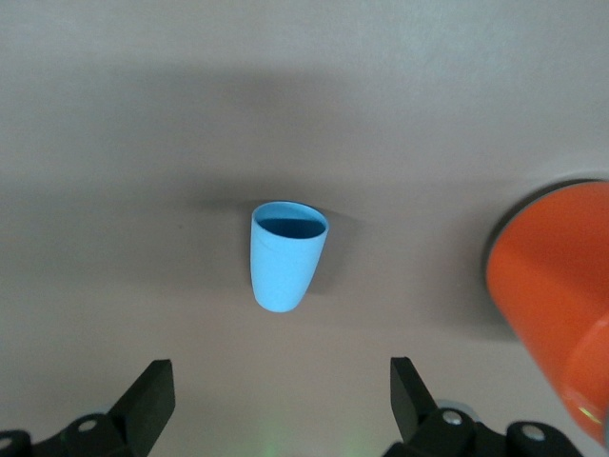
Gripper pointing at the cup at pixel (284, 262) with under 25 mm of offset from its axis? True or false? -> true
By how much should the gripper move forward to bring its tips level with the cup at pixel (284, 262)? -> 199 mm
